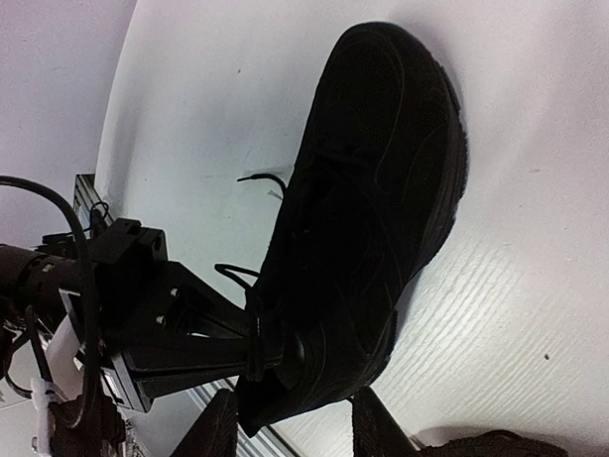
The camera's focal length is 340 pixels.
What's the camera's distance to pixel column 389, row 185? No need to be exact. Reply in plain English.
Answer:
The camera is separated from pixel column 389, row 185 by 18 centimetres.
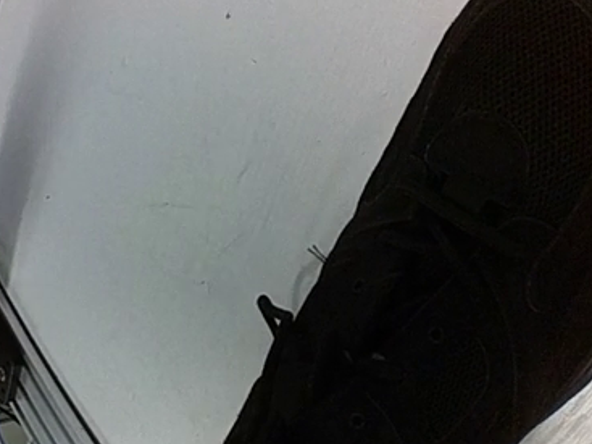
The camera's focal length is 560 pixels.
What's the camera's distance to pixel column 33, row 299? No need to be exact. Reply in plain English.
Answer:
The camera is separated from pixel column 33, row 299 by 45 centimetres.
